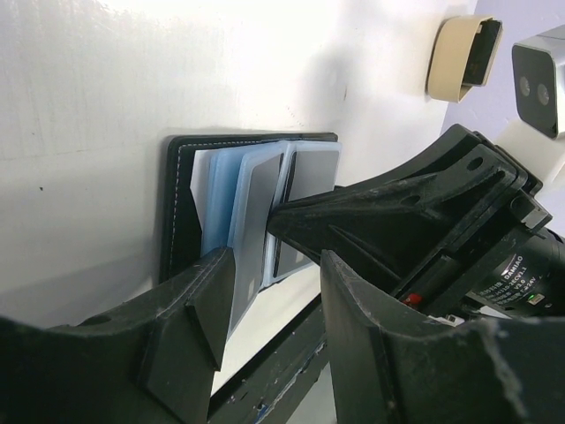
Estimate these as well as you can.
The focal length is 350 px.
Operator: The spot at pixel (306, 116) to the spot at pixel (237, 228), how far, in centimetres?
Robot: 9.4cm
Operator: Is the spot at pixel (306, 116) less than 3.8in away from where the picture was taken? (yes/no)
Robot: No
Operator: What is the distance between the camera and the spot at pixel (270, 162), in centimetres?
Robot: 17.8cm
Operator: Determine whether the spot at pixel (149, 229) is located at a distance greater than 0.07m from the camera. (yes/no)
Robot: Yes
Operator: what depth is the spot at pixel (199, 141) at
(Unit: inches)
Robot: 5.5in
